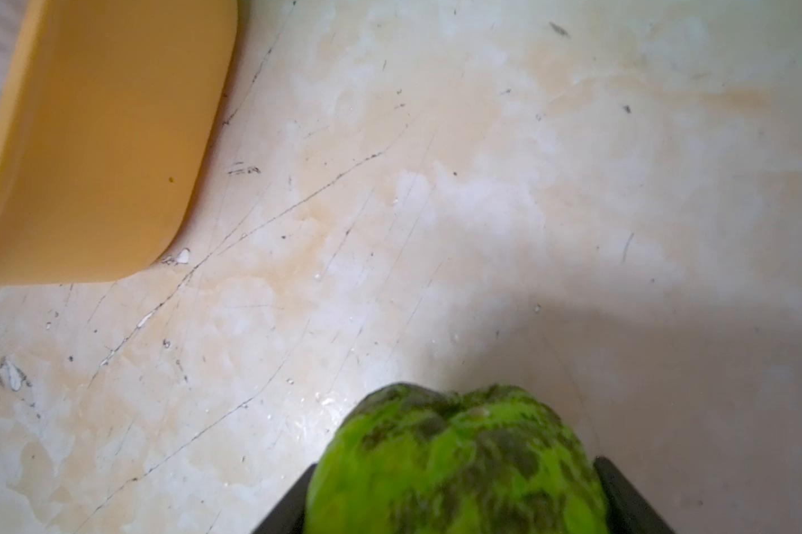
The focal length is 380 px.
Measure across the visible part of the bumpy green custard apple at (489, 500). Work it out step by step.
Real span ≈ 5.8 cm
Edge pixels: (306, 500), (605, 500)
Apparent span = 605 − 306 = 299 px
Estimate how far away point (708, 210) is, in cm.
11.0
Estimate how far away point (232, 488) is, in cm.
14.7
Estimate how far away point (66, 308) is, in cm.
17.9
